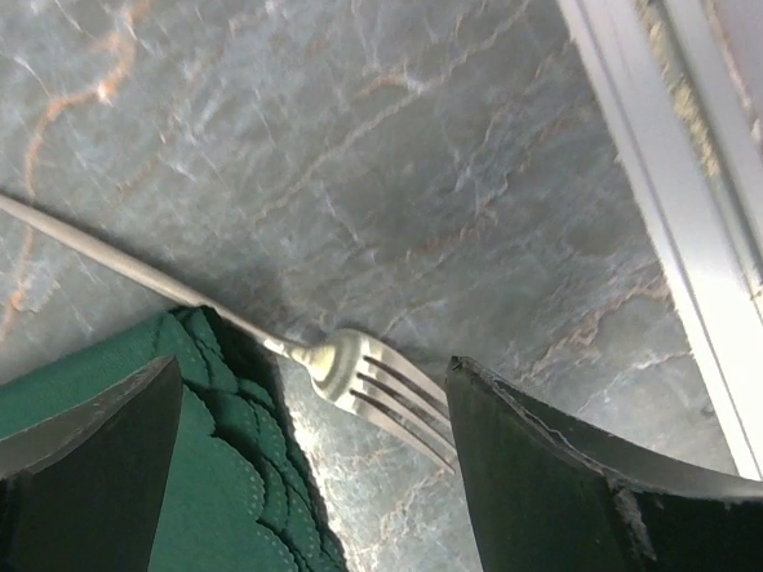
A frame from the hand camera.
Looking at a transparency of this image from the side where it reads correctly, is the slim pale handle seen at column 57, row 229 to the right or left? Left
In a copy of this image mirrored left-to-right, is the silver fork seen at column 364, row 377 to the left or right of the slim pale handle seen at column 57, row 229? Left
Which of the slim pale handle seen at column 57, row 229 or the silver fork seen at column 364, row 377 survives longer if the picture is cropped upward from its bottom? The slim pale handle
